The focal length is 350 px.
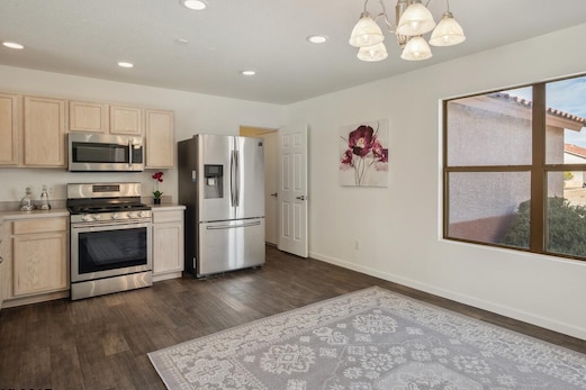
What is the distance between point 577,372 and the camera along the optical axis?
225cm

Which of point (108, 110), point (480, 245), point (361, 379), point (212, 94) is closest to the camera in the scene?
point (361, 379)

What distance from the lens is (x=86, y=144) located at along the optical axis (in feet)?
13.5

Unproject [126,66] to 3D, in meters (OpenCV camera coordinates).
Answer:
(-1.79, -1.40, 3.90)

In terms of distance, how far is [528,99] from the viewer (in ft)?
9.87

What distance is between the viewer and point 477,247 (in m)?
3.37

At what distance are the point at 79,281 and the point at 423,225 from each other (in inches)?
146

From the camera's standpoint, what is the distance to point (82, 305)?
3.76 meters

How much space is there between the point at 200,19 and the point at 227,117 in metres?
2.84

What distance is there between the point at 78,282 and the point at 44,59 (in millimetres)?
2305

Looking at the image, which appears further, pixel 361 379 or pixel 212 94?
pixel 212 94

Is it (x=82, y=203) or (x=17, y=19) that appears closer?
(x=17, y=19)

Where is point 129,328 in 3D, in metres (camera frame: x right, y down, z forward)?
(-1.37, 1.12, 3.15)

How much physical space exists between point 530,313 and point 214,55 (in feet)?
12.3

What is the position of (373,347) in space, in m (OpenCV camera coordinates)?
(0.61, 1.13, 2.66)

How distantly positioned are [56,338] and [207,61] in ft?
9.10

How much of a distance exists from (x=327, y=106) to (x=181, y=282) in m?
3.08

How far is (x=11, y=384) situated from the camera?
2.37 m

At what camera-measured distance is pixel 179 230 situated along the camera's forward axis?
15.1ft

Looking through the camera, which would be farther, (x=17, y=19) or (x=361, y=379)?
(x=17, y=19)

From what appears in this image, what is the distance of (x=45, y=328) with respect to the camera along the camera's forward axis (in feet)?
10.5

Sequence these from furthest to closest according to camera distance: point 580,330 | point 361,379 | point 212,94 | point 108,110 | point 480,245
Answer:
point 212,94 → point 108,110 → point 480,245 → point 580,330 → point 361,379

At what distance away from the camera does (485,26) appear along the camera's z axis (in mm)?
2638
